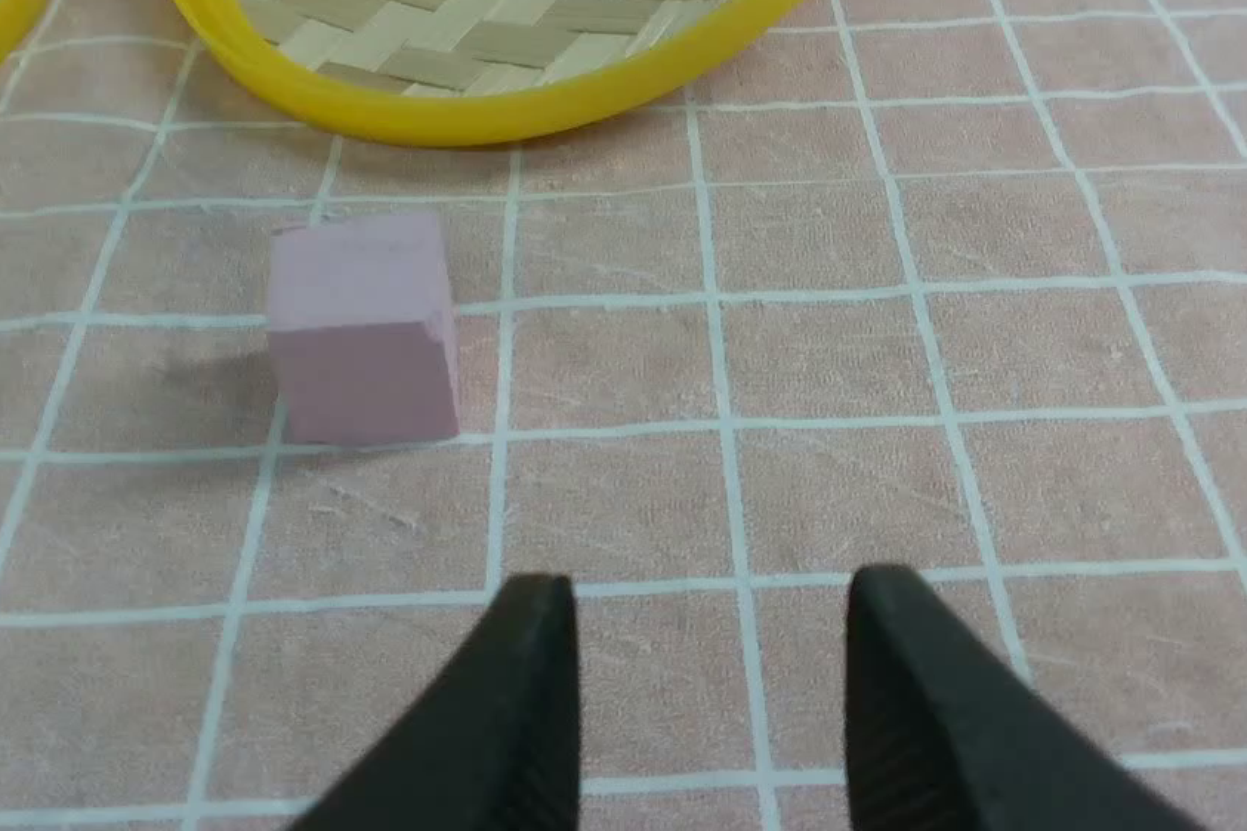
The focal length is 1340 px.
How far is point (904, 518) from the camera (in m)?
0.270
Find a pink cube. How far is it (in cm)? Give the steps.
Pixel: (363, 328)
Endpoints: (349, 219), (373, 446)
Size in the image = √((373 − 349)² + (446 − 219)²) = 228 px
Physical size ≈ 4.8 cm
Depth = focal length × physical size / size in the image = 1340 × 4.8 / 228 = 28.2 cm
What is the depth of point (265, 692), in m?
0.245
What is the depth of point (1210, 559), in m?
0.262
